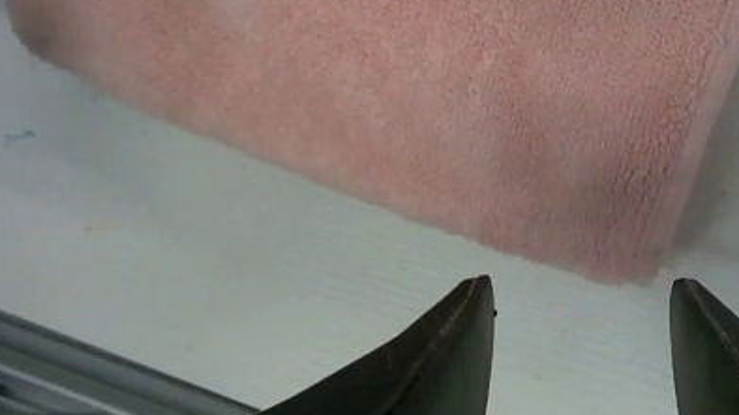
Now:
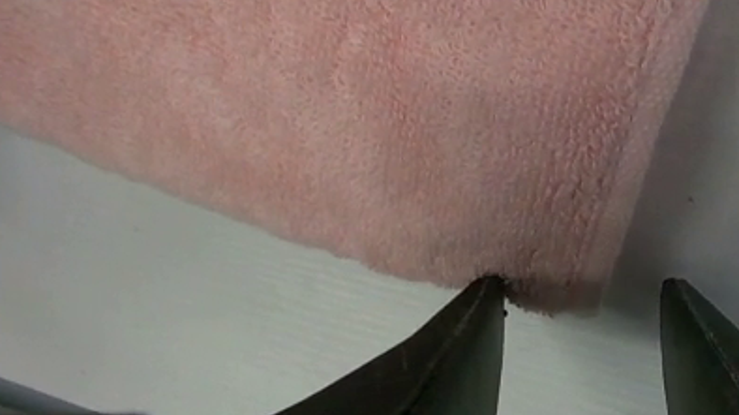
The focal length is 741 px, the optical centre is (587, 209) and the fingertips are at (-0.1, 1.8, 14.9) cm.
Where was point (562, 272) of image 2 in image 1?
[631, 245]
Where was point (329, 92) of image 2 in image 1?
[464, 100]
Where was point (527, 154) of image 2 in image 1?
[614, 147]
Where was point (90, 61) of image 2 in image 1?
[278, 75]
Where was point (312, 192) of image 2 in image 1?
[440, 178]
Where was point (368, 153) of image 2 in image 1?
[490, 146]
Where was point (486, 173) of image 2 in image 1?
[581, 161]
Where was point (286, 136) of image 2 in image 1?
[426, 133]
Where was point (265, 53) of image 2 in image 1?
[418, 70]
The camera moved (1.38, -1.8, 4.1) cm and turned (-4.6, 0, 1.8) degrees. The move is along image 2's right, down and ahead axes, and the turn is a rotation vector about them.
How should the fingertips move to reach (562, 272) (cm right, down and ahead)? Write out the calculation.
Same point in image 1: (631, 245)
Lens distortion: small
Without the rotation = (631, 245) rotated by (4.6, 0, -1.8) degrees = (631, 184)
Disparity in y = 184 - 272 = -88 px
Pixels from centre = 184 - 209 = -25 px
Depth = (focal length · move down - pixels from centre · move ahead) / disparity = (741 · (-1.8) - (-25) · 4.1) / (-88) = (-1333.8 - (-102.5)) / (-88) = -1231.3 / (-88) = 14.0 cm
Right of the camera = (x - centre x) · depth / focal length = (562 - 587) · 14.0 / 741 = -0.5 cm
Down from the camera = (y - centre y) · depth / focal length = (272 - 209) · 14.0 / 741 = 1.2 cm
From the fingertips = (right, down, depth) - fingertips = (-0.5, 1.2, 14.0) - (-0.1, 1.8, 14.9) = (-0.4, -0.6, -0.9) cm
Between the fingers? maybe
